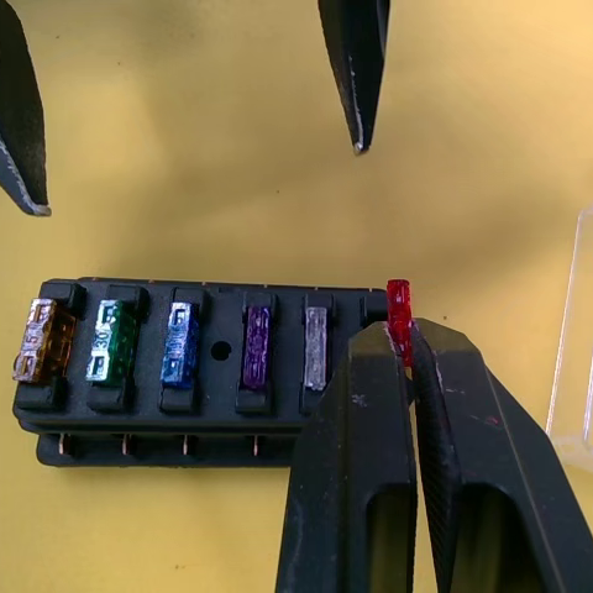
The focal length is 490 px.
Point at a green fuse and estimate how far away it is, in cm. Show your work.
Location: (111, 358)
Endpoints: (106, 384), (122, 302)
Size in the image = √((122 − 106)² + (384 − 302)²) = 84 px
Physical size ≈ 2.0 cm
Depth = focal length × physical size ÷ size in the image = 490 × 2.0 ÷ 84 = 11.7 cm
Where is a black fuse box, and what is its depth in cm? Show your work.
Location: (218, 423)
Endpoints: (196, 464), (203, 283)
Size in the image = √((203 − 196)² + (464 − 283)²) = 181 px
Physical size ≈ 4.6 cm
Depth = focal length × physical size ÷ size in the image = 490 × 4.6 ÷ 181 = 12.5 cm
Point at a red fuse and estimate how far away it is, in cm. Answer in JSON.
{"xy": [399, 303], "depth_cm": 10.7}
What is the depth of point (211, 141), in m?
0.168
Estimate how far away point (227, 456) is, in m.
0.122
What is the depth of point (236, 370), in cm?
11.8
